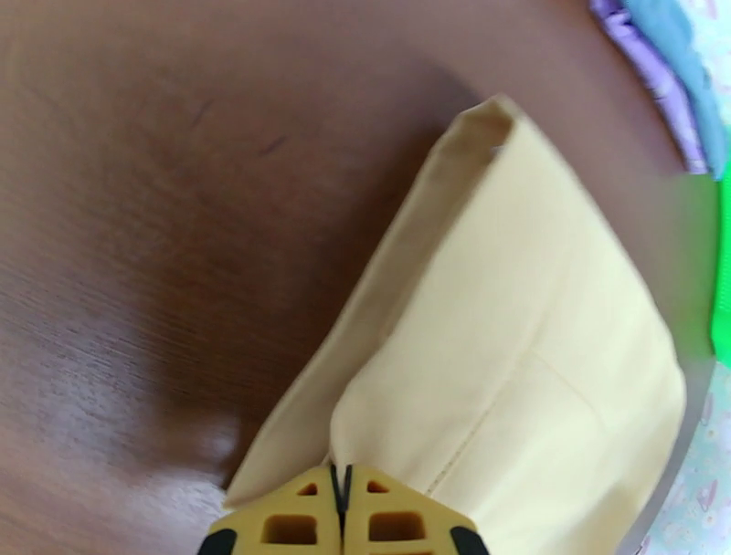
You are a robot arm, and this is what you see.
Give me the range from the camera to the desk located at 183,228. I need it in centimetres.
9.7
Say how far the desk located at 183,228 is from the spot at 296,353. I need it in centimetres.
4.9
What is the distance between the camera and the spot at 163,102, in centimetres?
9.0
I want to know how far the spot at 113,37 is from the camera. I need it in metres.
0.079
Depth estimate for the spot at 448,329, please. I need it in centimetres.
12.4
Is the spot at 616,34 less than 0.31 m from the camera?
Yes.
